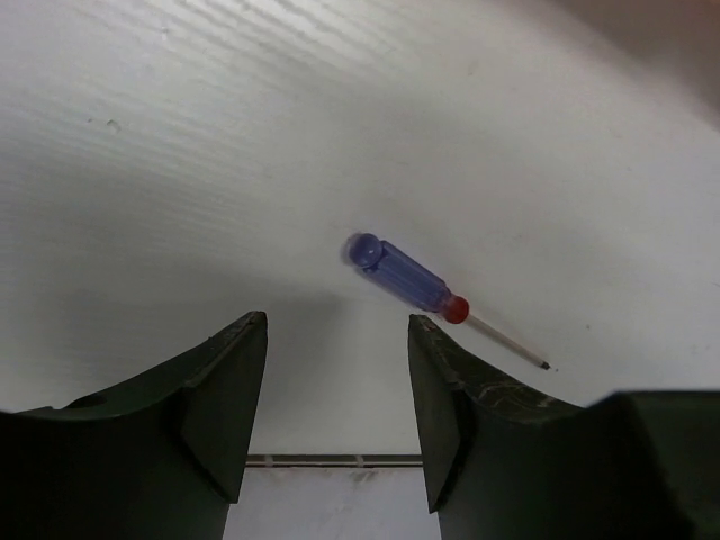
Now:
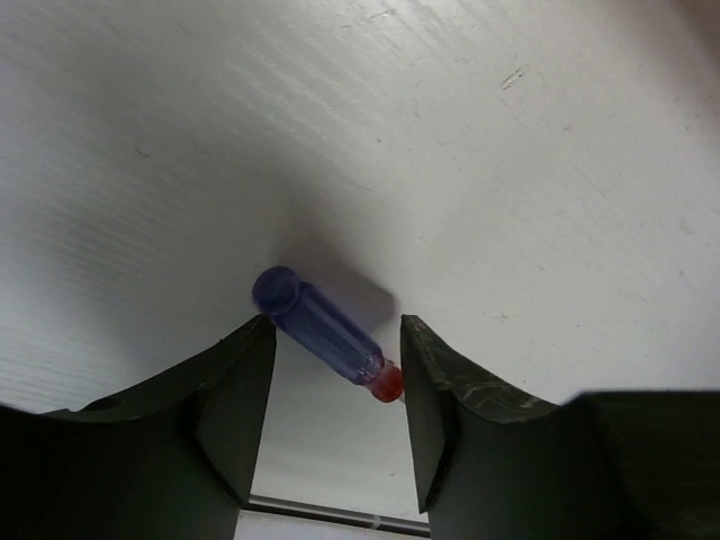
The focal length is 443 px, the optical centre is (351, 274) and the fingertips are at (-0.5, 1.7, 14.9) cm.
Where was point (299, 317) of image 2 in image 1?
[383, 264]
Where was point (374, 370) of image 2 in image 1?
[445, 299]
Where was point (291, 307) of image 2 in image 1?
[382, 255]
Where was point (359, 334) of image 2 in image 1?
[429, 273]
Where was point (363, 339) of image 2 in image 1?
[434, 276]
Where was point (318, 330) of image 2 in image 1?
[398, 271]
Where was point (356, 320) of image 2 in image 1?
[422, 263]
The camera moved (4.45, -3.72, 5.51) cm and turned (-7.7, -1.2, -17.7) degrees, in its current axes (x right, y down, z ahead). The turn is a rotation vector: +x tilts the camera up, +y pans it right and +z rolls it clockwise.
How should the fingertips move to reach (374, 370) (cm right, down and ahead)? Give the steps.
Same point in image 1: (445, 299)
Lens distortion: small
Without the rotation = (445, 299) rotated by (7.7, 1.2, 17.7) degrees = (451, 269)
Parallax in y = 269 - 370 = -101 px
Pixels from centre = 269 - 274 = -5 px
Depth = (focal length · move down - pixels from centre · move ahead) / parallax = (443 · (-3.72) - (-5) · 5.51) / (-101) = (-1647.96 - (-27.55)) / (-101) = -1620.41 / (-101) = 16.0 cm
Right of the camera = (x - centre x) · depth / focal length = (374 - 351) · 16.0 / 443 = 0.8 cm
Down from the camera = (y - centre y) · depth / focal length = (370 - 274) · 16.0 / 443 = 3.5 cm
From the fingertips = (right, down, depth) - fingertips = (0.8, 3.5, 16.0) - (-0.5, 1.7, 14.9) = (1.3, 1.8, 1.1) cm
Would the fingertips close on that exact spot? no
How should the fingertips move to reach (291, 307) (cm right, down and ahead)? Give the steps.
Same point in image 1: (382, 255)
Lens distortion: small
Without the rotation = (382, 255) rotated by (7.7, 1.2, 17.7) degrees = (405, 208)
Parallax in x = 405 - 291 = 114 px
Pixels from centre = 405 - 351 = 54 px
Depth = (focal length · move right - pixels from centre · move ahead) / parallax = (443 · 4.45 - 54 · 5.51) / 114 = (1971.35 - 297.54) / 114 = 1673.81 / 114 = 14.7 cm
Right of the camera = (x - centre x) · depth / focal length = (291 - 351) · 14.7 / 443 = -2.0 cm
Down from the camera = (y - centre y) · depth / focal length = (307 - 274) · 14.7 / 443 = 1.1 cm
From the fingertips = (right, down, depth) - fingertips = (-2.0, 1.1, 14.7) - (-0.5, 1.7, 14.9) = (-1.5, -0.6, -0.2) cm
Would the fingertips close on that exact spot? yes
